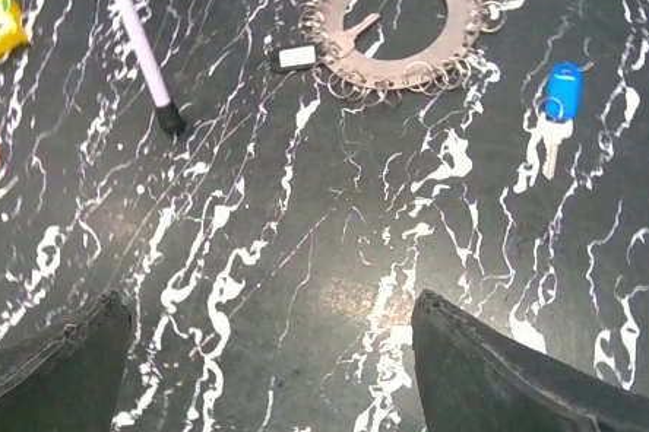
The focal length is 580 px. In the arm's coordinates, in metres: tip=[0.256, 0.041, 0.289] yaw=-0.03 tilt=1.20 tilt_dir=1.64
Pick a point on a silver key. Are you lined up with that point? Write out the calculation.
Silver key: pixel (554, 133)
Spot straight below the gripper: (365, 377)
Offset right in the image ≈ 0.148 m
Offset up in the image ≈ 0.173 m
Image right, in the arm's axes = (cos(yaw), sin(yaw)) = (cos(-0.03), sin(-0.03)) = (1.000, -0.030)
Image up, in the arm's axes = (-sin(yaw), cos(yaw)) = (0.030, 1.000)
Move = offset right * image right + offset up * image up = 0.148 * (1.000, -0.030) + 0.173 * (0.030, 1.000) = (0.153, 0.169) m
Target = tip + move = (0.256, 0.041) + (0.153, 0.169) = (0.409, 0.210) m
Distance to move = sqrt(0.153^2 + 0.169^2) = 0.228 m
Lined up (within 0.02 m)? 0.228 >= 0.02, so no
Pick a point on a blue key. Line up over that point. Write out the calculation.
Blue key: pixel (563, 86)
Spot straight below the gripper: (365, 377)
Offset right in the image ≈ 0.159 m
Offset up in the image ≈ 0.209 m
Image right, in the arm's axes = (cos(yaw), sin(yaw)) = (cos(-0.03), sin(-0.03)) = (1.000, -0.030)
Image up, in the arm's axes = (-sin(yaw), cos(yaw)) = (0.030, 1.000)
Move = offset right * image right + offset up * image up = 0.159 * (1.000, -0.030) + 0.209 * (0.030, 1.000) = (0.165, 0.204) m
Target = tip + move = (0.256, 0.041) + (0.165, 0.204) = (0.421, 0.245) m
Distance to move = sqrt(0.165^2 + 0.204^2) = 0.262 m
Lined up to begin with (within 0.02 m)? 0.262 >= 0.02, so no
